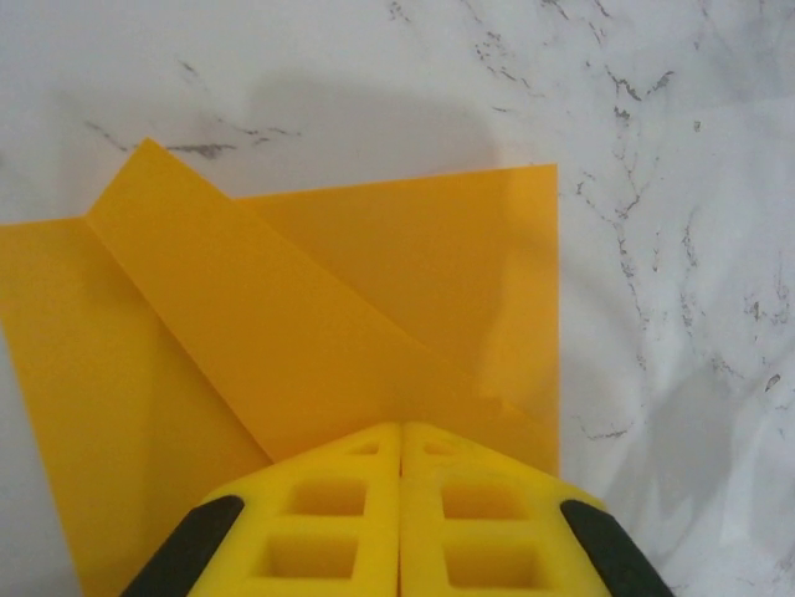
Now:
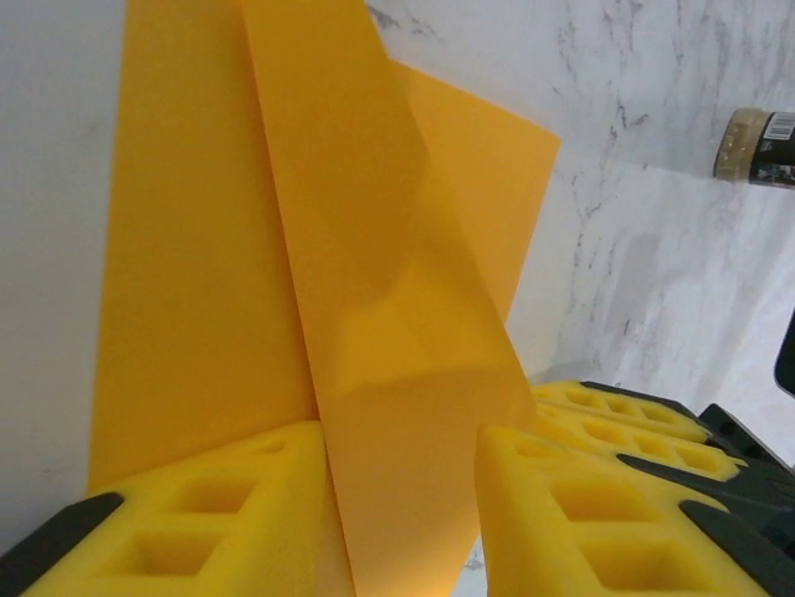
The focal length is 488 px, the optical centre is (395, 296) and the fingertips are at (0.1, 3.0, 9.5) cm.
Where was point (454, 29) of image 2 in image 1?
[312, 116]
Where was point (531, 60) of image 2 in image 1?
[445, 96]
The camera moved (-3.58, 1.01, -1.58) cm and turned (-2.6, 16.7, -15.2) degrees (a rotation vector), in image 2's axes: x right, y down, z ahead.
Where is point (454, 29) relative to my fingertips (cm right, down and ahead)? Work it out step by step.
In image 1: (312, 116)
Lens distortion: small
Corrected for the turn = (312, 116) rotated by (2.6, -16.7, 15.2) degrees = (213, 37)
Parallax in x = 213 − 454 = -241 px
Pixels from centre = 213 − 395 = -182 px
Depth = (focal length × move right − pixels from centre × move ahead) / parallax = (488 × (-3.58) − (-182) × (-1.58)) / (-241) = (-1747.04 − 287.56) / (-241) = -2034.6 / (-241) = 8.4 cm
Right of the camera = (x − centre x) × depth / focal length = (454 − 395) × 8.4 / 488 = 1.0 cm
Down from the camera = (y − centre y) × depth / focal length = (29 − 296) × 8.4 / 488 = -4.6 cm
From the fingertips = (right, down, depth) − fingertips = (1.0, -4.6, 8.4) − (0.1, 3.0, 9.5) = (0.9, -7.6, -1.1) cm
Is that point where the fingertips would close? no
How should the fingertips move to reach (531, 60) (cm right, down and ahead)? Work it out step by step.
In image 1: (445, 96)
Lens distortion: small
Corrected for the turn = (445, 96) rotated by (2.6, -16.7, 15.2) degrees = (358, 72)
Parallax in x = 358 − 531 = -173 px
Pixels from centre = 358 − 395 = -37 px
Depth = (focal length × move right − pixels from centre × move ahead) / parallax = (488 × (-3.58) − (-37) × (-1.58)) / (-173) = (-1747.04 − 58.46) / (-173) = -1805.5 / (-173) = 10.4 cm
Right of the camera = (x − centre x) × depth / focal length = (531 − 395) × 10.4 / 488 = 2.9 cm
Down from the camera = (y − centre y) × depth / focal length = (60 − 296) × 10.4 / 488 = -5.0 cm
From the fingertips = (right, down, depth) − fingertips = (2.9, -5.0, 10.4) − (0.1, 3.0, 9.5) = (2.8, -8.0, 0.9) cm
Is that point where the fingertips would close? no
